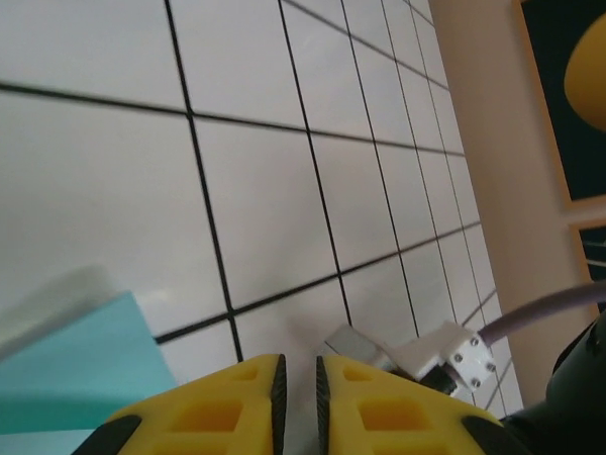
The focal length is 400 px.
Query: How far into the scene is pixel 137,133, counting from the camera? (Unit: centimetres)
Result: 17.1 centimetres.
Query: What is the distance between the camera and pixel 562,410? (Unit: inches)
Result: 7.1 inches.
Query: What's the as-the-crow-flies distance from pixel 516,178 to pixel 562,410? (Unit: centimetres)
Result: 49.6 centimetres.
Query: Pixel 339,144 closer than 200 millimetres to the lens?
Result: No.
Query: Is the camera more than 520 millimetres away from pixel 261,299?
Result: No.
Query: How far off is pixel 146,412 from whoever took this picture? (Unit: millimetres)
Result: 65 millimetres.
